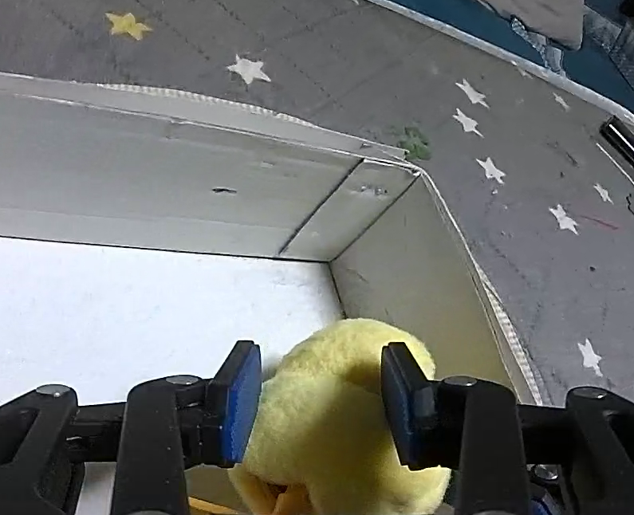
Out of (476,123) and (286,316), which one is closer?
(286,316)

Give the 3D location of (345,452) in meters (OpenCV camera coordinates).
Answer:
(0.007, 0.047, 0.138)

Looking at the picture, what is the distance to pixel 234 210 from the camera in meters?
0.220

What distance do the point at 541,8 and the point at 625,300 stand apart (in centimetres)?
166.9

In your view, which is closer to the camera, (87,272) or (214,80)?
(87,272)

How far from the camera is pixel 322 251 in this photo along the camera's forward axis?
258 millimetres

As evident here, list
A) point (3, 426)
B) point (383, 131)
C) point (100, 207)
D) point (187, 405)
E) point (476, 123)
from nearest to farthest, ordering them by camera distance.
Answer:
point (3, 426), point (187, 405), point (100, 207), point (383, 131), point (476, 123)

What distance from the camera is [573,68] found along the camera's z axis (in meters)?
1.733

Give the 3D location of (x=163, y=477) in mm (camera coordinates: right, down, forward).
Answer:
(-20, 30, 74)

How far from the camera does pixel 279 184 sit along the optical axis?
215mm

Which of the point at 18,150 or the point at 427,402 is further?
the point at 18,150

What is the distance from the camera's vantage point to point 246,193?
21.4 cm

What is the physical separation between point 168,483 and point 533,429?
0.061m

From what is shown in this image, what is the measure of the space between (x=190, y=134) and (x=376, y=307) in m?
0.109

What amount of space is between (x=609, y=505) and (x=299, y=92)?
0.309 metres

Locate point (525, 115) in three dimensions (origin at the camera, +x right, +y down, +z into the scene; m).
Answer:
(0.182, -0.122, 0.486)

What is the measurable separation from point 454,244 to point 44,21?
0.232 meters

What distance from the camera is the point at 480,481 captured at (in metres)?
0.073

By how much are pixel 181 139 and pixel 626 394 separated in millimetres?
307

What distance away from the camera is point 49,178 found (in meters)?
0.178

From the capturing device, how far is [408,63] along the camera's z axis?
1.419 feet

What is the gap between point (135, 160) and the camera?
0.608ft

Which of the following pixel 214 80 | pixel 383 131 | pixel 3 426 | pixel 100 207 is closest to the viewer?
pixel 3 426
